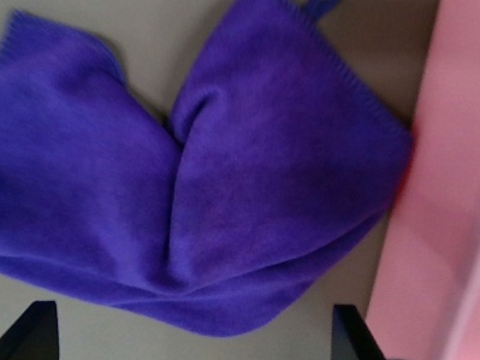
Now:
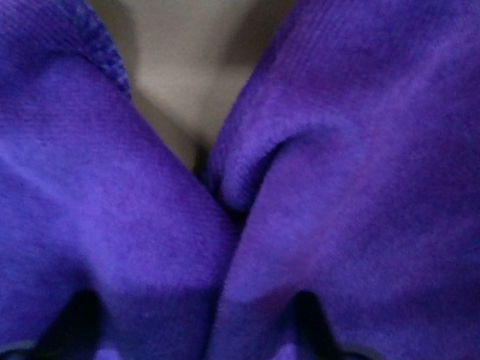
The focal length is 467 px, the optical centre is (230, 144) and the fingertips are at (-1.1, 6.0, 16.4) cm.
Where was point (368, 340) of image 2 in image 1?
[250, 208]
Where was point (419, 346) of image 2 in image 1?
[278, 212]
